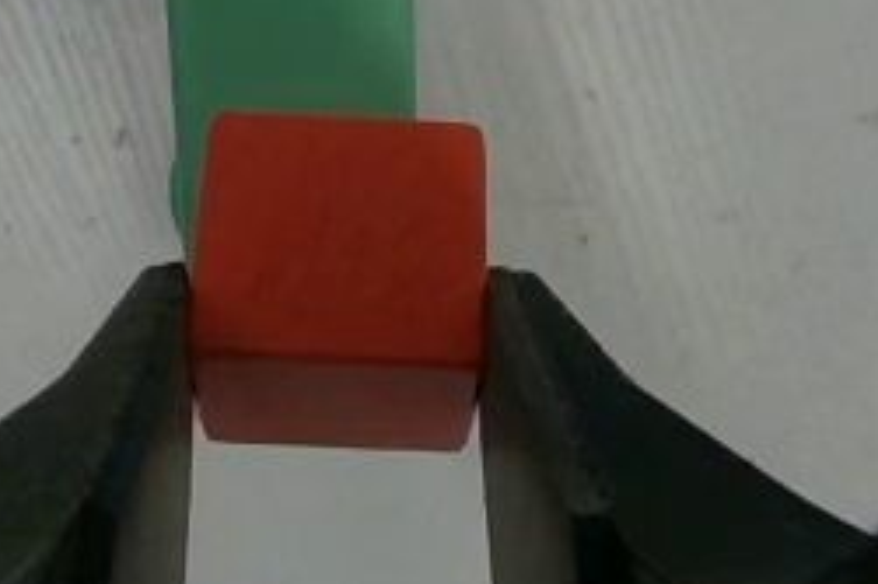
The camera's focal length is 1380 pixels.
If you swept your gaze across the photo from one side edge to the other, which edge, left or right, should you start from to reach the green block @ (278, 26) as early as possible?
Answer:
Left
With sorted(objs, key=lambda o: o.x), would the green block @ (278, 26) appear before or after a detection at the image's centre column?
Answer:
Before
